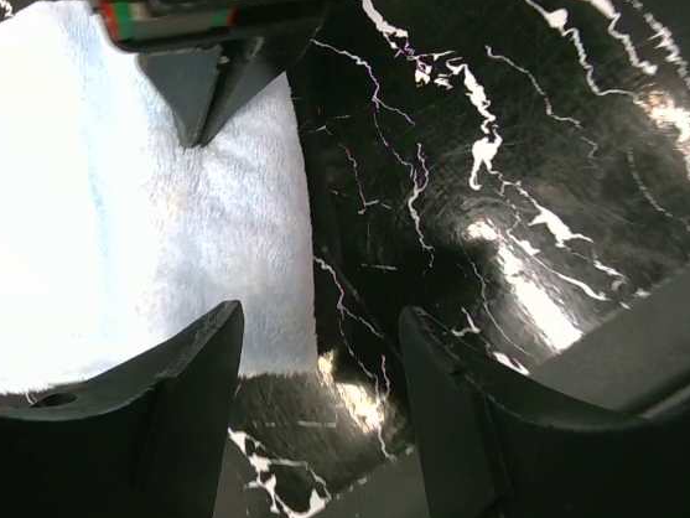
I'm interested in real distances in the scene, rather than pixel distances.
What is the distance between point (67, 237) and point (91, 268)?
0.060 feet

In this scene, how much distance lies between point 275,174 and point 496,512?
0.148m

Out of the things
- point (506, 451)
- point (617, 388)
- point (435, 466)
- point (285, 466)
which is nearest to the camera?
point (506, 451)

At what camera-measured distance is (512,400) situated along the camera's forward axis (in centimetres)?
7.8

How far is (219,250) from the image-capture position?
0.634 feet

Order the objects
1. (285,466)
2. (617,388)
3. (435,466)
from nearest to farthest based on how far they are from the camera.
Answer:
(435,466), (617,388), (285,466)

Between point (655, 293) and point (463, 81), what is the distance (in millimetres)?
108

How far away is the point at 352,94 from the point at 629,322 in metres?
0.141

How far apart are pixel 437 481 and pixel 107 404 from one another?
2.87 inches

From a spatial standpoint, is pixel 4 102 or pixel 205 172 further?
pixel 4 102

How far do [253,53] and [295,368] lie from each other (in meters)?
0.118

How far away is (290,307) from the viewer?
0.193 m

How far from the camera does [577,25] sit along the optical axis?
186mm

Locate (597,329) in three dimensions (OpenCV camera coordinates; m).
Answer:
(0.095, 0.026, 0.183)

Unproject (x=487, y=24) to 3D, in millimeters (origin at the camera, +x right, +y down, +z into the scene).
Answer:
(57, -94, 193)

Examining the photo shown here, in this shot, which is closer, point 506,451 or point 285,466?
point 506,451

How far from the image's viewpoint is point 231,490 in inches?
8.47

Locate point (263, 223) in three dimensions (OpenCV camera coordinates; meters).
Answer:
(-0.033, -0.014, 0.192)

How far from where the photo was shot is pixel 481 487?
0.261 ft

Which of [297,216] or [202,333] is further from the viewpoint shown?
[297,216]

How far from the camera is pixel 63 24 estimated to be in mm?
211

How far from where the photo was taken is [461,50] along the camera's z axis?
0.641ft

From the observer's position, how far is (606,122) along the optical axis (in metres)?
0.183
